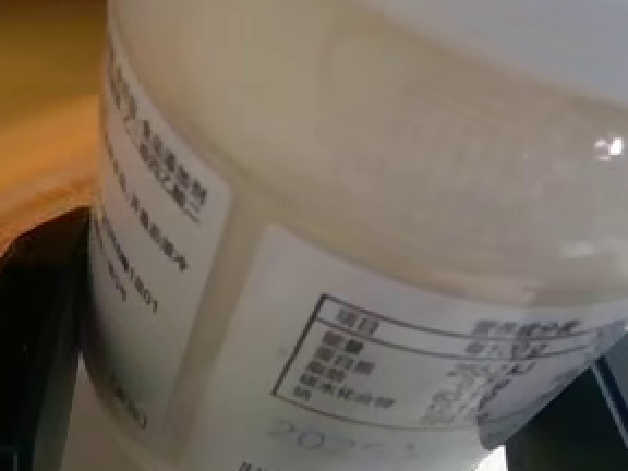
> Do you think the spot at (417, 20) or the spot at (467, 450) is closer to the camera?
the spot at (417, 20)
> From where this photo was taken, how far away is the spot at (478, 384)?
66 mm
> Estimate depth: the spot at (319, 430).
71 mm
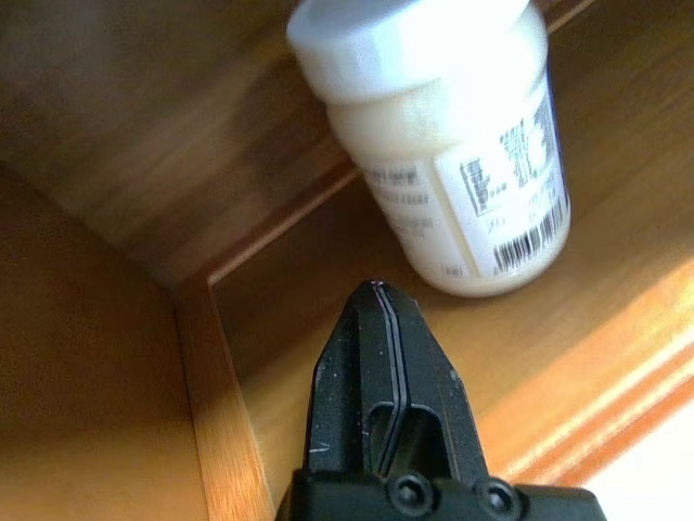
> Do you think the spot at (425, 251) or the spot at (78, 194) is closer to the camera?
the spot at (425, 251)
> From where this photo was taken, how far away is the spot at (622, 206)?
124 mm
> Estimate depth: the spot at (388, 79).
84 mm
